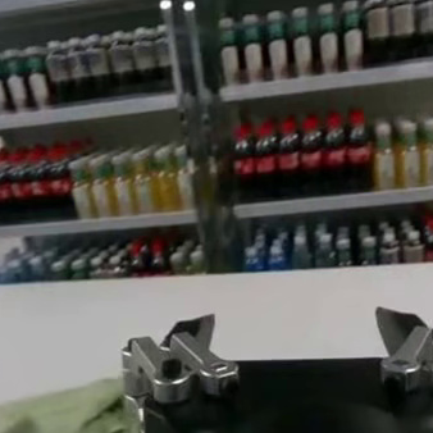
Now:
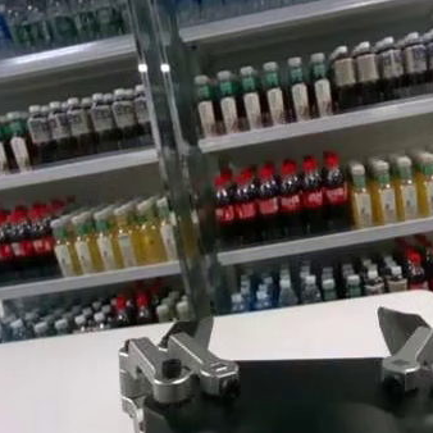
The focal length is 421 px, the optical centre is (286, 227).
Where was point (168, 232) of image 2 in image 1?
[185, 181]
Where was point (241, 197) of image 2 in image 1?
[261, 151]
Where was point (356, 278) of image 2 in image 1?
[372, 240]
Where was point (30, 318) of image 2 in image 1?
[48, 256]
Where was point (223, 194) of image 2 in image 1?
[243, 145]
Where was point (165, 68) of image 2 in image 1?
[189, 7]
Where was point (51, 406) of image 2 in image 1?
[65, 351]
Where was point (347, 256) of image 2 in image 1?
[365, 218]
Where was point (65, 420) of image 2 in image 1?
[77, 366]
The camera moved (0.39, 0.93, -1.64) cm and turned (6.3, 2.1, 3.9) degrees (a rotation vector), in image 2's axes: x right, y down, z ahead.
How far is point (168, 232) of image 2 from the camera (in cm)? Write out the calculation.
Match in image 1: (185, 181)
Lens distortion: small
Corrected for the turn = (185, 181) rotated by (-6.3, -2.1, -3.9) degrees = (168, 235)
Disparity in y = 235 - 232 = 3 px, too small to triangulate
Depth by eye ≈ 134.9 cm
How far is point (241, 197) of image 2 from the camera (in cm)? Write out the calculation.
Match in image 1: (261, 151)
Lens distortion: small
Corrected for the turn = (261, 151) rotated by (-6.3, -2.1, -3.9) degrees = (242, 200)
Disparity in y = 200 - 197 = 3 px, too small to triangulate
Depth by eye ≈ 133.3 cm
